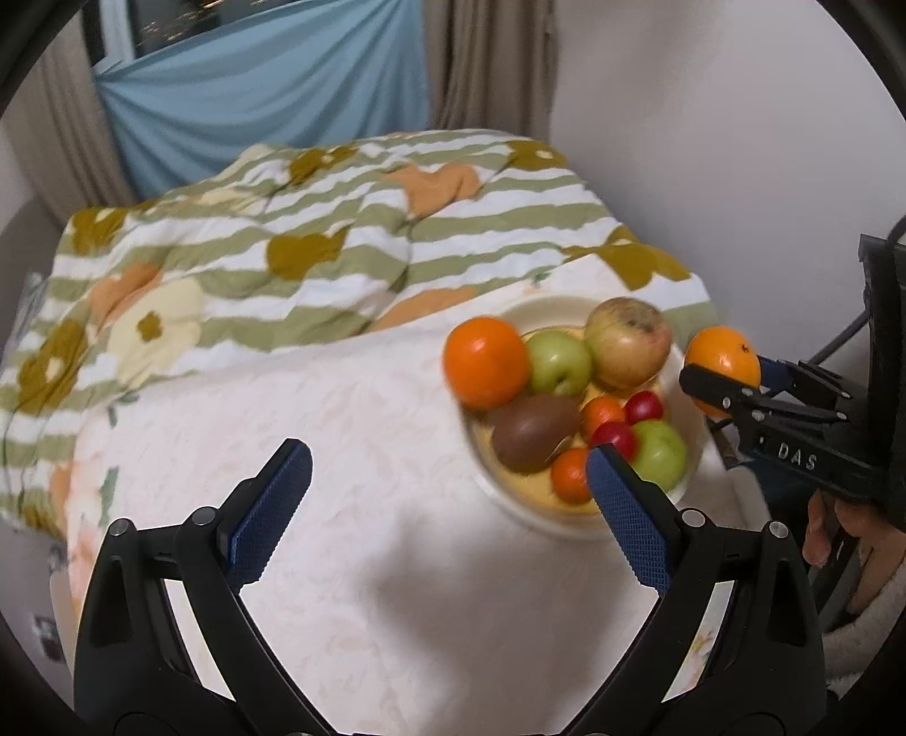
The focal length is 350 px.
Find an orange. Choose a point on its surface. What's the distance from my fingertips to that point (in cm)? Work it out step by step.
Where the fingertips would meet: pixel (450, 437), depth ≈ 13.1 cm
Orange: pixel (486, 356), depth ≈ 20.1 cm
Forward = object depth − fingertip depth = 20.1 − 13.1 = 7.0 cm
Right of the fingertips ≈ 2.1 cm
Down from the fingertips ≈ -2.9 cm
Distance = √(forward² + right² + down²) = √(7.0² + 2.1² + (-2.9)²) = 7.9 cm
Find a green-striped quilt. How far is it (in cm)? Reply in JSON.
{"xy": [290, 249], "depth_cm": 60.0}
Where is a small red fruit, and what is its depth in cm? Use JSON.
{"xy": [615, 433], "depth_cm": 18.9}
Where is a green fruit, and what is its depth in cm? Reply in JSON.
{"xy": [658, 461], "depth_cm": 18.3}
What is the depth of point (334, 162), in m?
0.884
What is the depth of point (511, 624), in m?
0.169
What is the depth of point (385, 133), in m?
1.231
